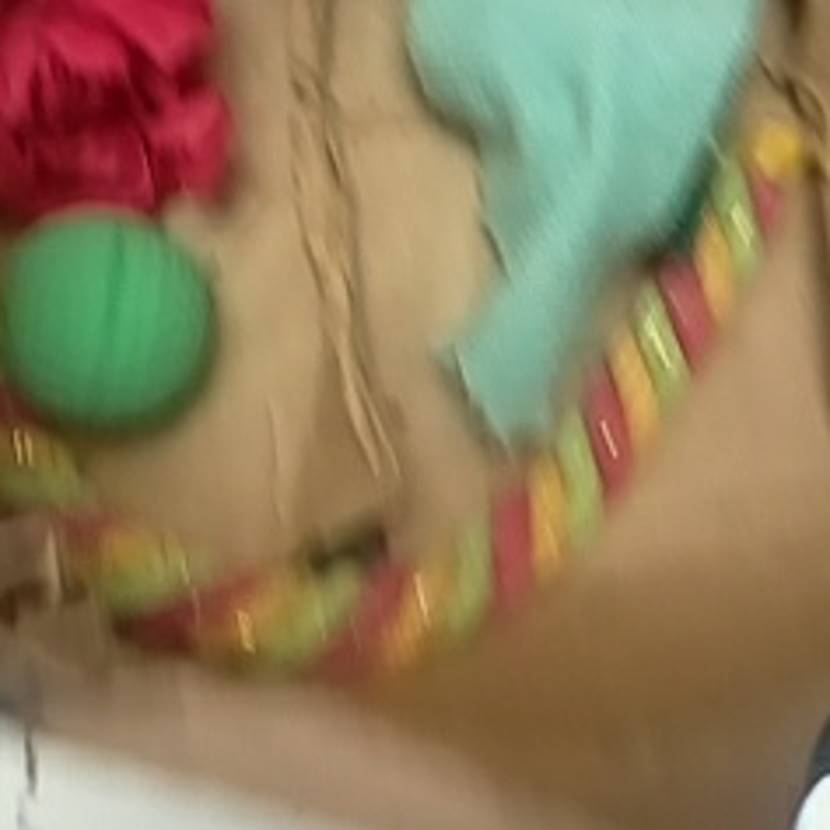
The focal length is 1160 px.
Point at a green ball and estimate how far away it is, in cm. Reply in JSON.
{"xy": [103, 302], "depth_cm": 21.5}
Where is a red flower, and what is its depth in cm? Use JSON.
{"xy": [71, 92], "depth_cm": 21.2}
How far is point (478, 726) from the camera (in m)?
0.201
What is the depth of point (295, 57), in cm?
24.4
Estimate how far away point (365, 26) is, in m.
0.252
